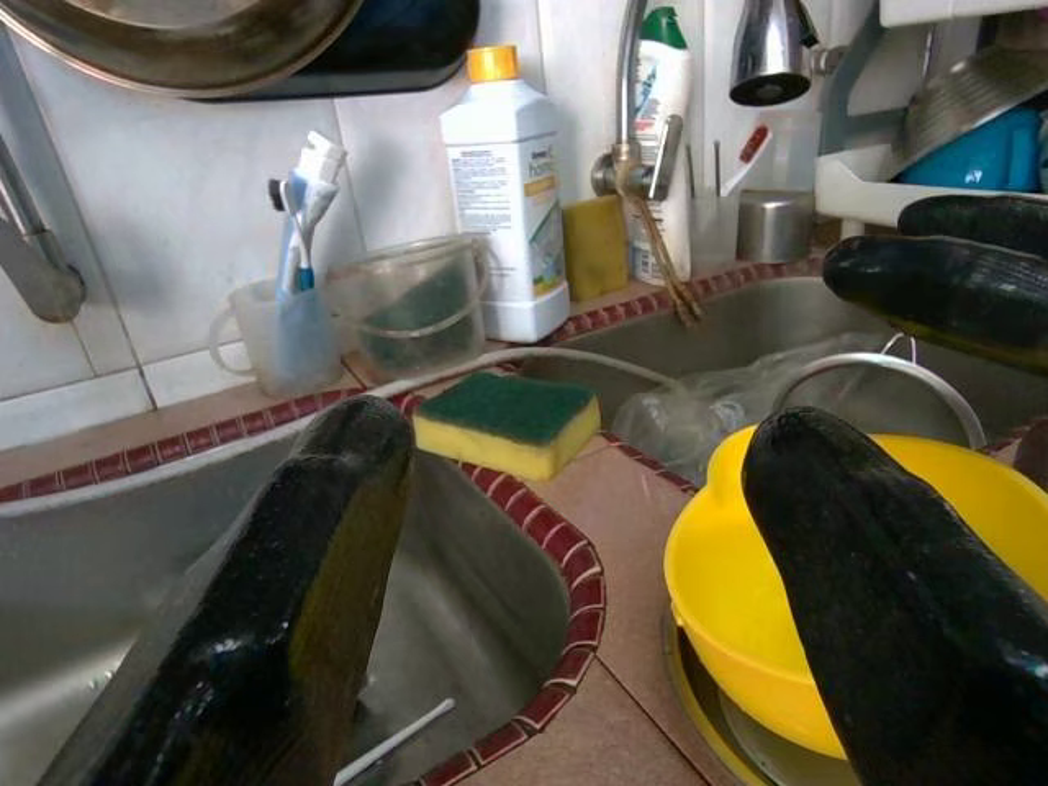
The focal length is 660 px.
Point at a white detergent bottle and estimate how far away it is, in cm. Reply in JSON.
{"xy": [503, 189], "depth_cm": 49.7}
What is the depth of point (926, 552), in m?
0.065
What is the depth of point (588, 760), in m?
0.213
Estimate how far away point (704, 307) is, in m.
0.652
